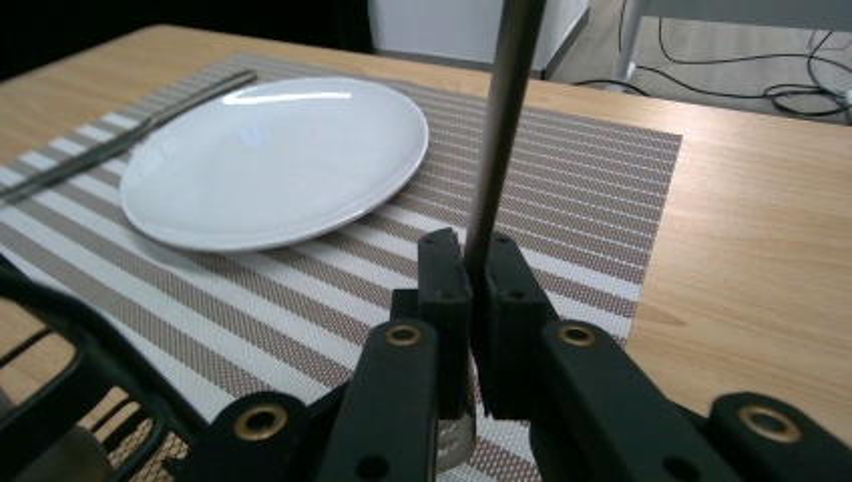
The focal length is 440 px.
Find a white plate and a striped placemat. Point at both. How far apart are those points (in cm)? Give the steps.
White plate: pixel (276, 163), depth: about 30.4 cm
Striped placemat: pixel (250, 322), depth: about 21.1 cm
Difference in the image plane: about 9.6 cm
Depth difference = 30.4 - 21.1 = 9.3 cm
Straight-line distance = sqrt(difference in the image plane^2 + depth difference^2) = sqrt(9.6^2 + 9.3^2) = 13.4 cm
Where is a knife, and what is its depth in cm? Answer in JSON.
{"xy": [105, 151], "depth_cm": 33.1}
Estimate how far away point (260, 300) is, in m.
0.22
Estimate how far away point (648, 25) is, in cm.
203.8
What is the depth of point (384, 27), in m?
1.83
